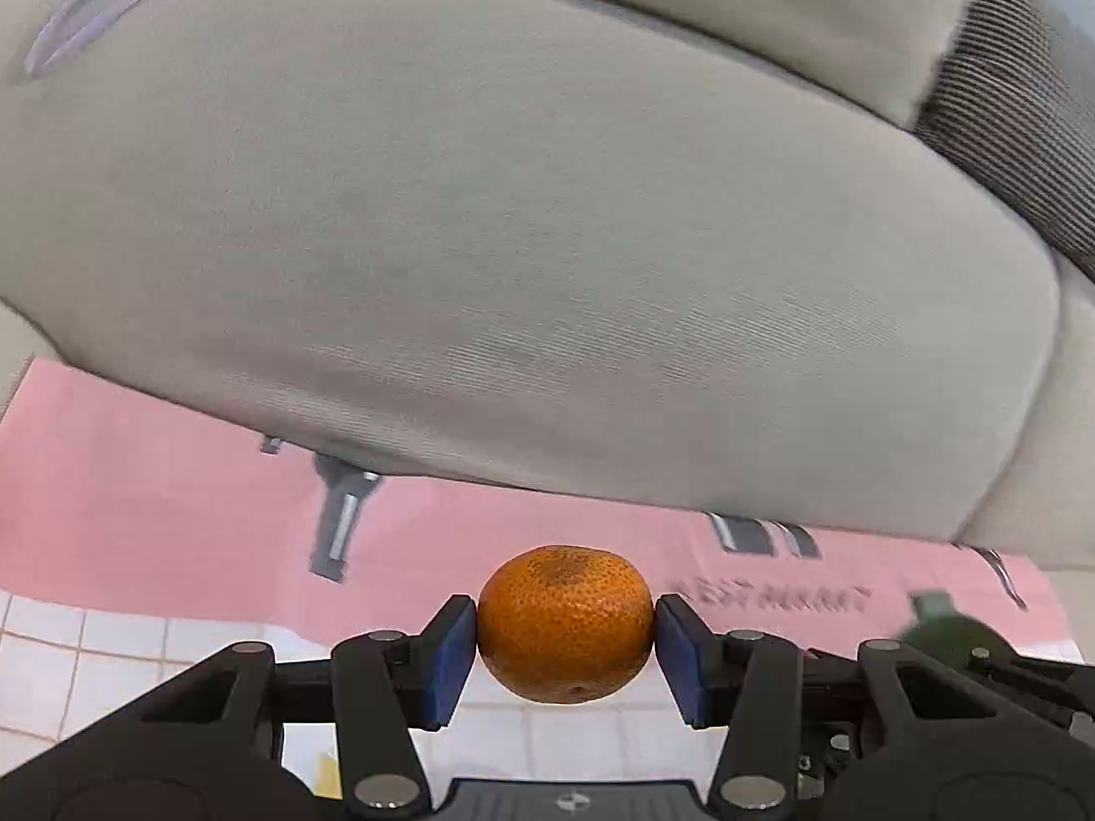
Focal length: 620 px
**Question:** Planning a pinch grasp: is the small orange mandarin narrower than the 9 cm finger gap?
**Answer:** yep

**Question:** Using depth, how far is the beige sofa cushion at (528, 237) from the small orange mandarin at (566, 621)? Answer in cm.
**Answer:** 24.0

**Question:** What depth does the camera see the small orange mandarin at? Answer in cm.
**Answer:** 12.3

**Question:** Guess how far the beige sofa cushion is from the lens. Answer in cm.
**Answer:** 31.0

